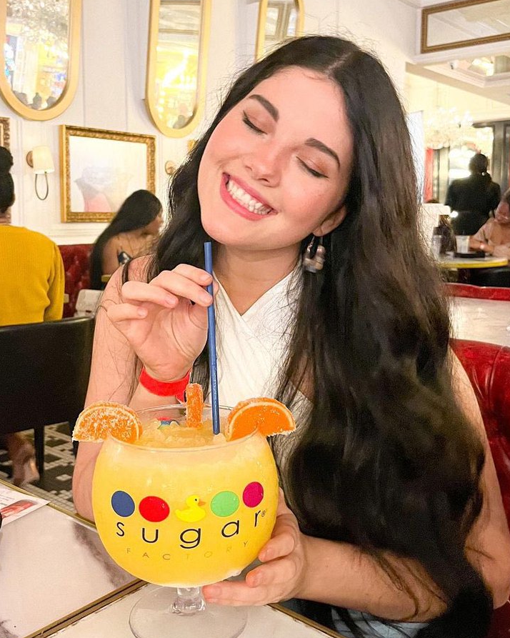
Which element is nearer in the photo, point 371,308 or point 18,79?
point 371,308

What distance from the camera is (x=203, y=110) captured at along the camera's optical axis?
5909 millimetres

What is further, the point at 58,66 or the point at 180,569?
the point at 58,66

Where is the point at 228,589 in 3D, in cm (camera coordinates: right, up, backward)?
(-2, -24, -64)

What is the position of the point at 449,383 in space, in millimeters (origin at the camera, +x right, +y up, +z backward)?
(288, -94, -1043)

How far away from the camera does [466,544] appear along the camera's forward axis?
1.01m

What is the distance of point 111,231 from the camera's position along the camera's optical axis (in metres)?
4.36

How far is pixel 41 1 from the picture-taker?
450 cm

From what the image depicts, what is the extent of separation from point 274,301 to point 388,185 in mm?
277

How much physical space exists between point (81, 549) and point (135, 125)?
16.7 ft

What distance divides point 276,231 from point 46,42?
4.24 metres

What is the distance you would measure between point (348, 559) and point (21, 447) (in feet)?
9.14

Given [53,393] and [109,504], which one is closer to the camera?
[109,504]

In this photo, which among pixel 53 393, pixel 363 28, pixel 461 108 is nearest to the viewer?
pixel 53 393

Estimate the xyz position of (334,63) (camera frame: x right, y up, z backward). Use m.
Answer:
(0.12, 0.40, -1.05)

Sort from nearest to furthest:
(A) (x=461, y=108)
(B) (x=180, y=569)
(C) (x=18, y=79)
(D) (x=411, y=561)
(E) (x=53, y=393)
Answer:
(B) (x=180, y=569) → (D) (x=411, y=561) → (E) (x=53, y=393) → (C) (x=18, y=79) → (A) (x=461, y=108)

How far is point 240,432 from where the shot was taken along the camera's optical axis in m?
0.66

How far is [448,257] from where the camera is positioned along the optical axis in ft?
22.3

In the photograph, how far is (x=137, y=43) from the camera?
5341 millimetres

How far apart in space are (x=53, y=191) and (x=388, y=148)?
434 cm

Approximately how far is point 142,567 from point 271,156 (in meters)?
0.59

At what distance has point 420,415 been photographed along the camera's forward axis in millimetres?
994

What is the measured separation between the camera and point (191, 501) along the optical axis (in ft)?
1.99
